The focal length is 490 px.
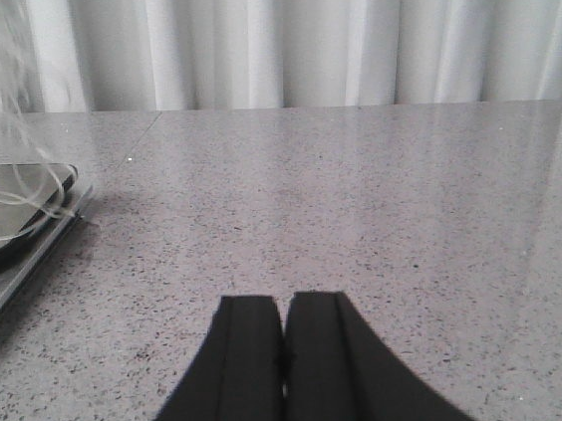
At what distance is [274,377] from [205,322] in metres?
0.19

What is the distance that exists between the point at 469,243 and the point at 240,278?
0.16 m

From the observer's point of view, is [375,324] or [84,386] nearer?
[84,386]

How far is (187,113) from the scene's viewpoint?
665mm

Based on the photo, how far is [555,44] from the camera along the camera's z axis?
672 mm

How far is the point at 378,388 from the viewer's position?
0.07 m

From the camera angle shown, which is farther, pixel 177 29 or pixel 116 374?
pixel 177 29

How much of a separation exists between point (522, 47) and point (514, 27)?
0.03m

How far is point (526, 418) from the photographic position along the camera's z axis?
207 millimetres

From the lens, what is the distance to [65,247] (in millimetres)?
338

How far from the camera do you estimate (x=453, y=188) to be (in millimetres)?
421

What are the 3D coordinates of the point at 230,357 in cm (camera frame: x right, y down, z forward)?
(-0.9, 2.5, 8.4)

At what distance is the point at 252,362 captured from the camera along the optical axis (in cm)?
8.3

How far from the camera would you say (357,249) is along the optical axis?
331mm

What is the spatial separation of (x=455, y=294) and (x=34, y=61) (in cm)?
63.2

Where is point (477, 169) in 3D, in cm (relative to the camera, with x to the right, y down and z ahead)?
(18.3, -3.8, 46.1)

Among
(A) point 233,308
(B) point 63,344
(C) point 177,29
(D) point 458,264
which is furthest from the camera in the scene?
(C) point 177,29

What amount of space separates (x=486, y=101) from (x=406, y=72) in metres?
0.13

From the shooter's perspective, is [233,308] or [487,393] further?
[487,393]

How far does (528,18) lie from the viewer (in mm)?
664

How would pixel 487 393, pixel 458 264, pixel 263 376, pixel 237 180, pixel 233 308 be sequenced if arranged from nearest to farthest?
pixel 263 376, pixel 233 308, pixel 487 393, pixel 458 264, pixel 237 180

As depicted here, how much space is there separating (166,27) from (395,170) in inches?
14.72

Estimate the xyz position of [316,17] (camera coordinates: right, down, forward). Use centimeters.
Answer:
(4.8, -26.5, 66.9)
